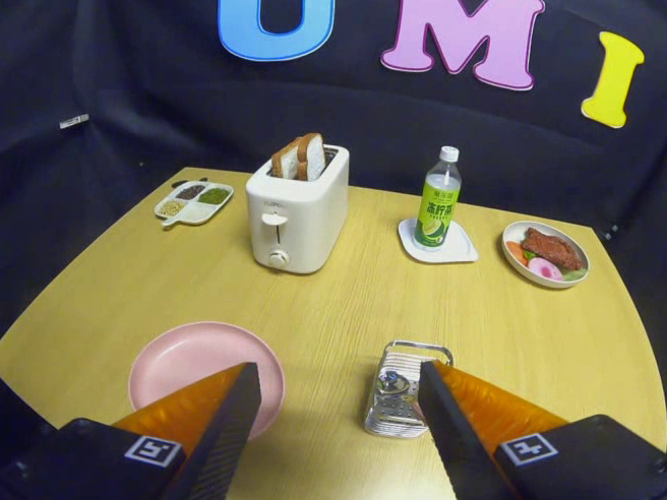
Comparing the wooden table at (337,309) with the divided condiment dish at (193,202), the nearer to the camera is the wooden table.
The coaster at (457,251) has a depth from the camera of 59.5 centimetres.
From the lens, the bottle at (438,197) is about 52.1 centimetres away.
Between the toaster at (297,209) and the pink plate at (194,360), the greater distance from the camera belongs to the toaster.
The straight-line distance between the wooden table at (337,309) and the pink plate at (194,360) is 22.5 centimetres.
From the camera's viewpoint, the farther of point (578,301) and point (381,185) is point (381,185).
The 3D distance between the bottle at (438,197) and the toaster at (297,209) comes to 23.2 centimetres.
